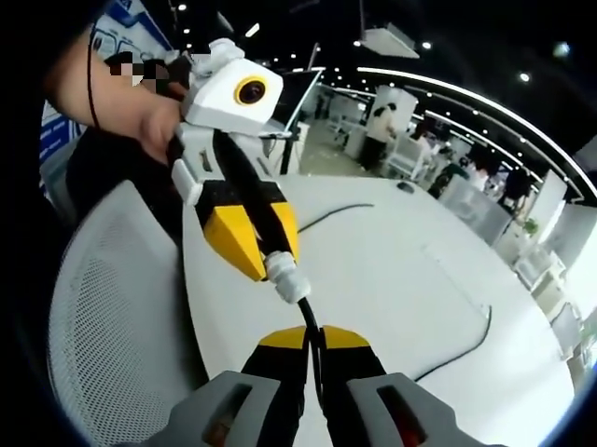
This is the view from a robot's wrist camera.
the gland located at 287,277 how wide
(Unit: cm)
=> Approx. 1.8 cm
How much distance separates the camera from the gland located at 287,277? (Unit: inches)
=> Approx. 4.4 in
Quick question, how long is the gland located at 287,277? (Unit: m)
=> Approx. 0.032 m
